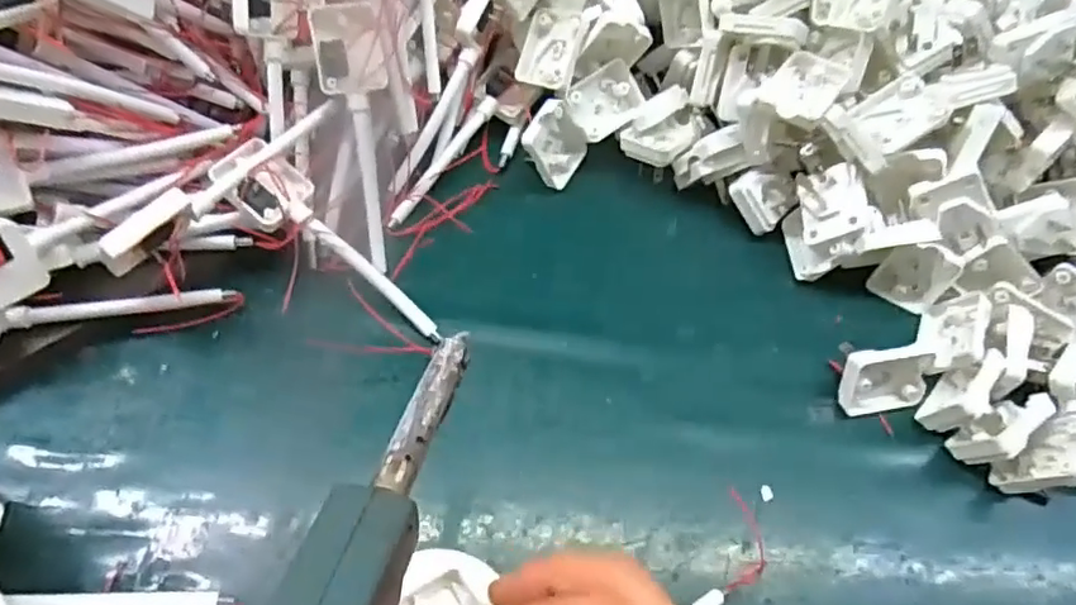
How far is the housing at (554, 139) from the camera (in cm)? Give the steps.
Opposite edges: (551, 98), (561, 190)
Real span ≈ 5.9 cm
Span in pixels = √((561 - 551)² + (190 - 98)²) = 93 px
Focal length ≈ 720 px
Distance from the camera = focal length · real span / span in pixels = 720 · 5.9 / 93 = 45.7 cm
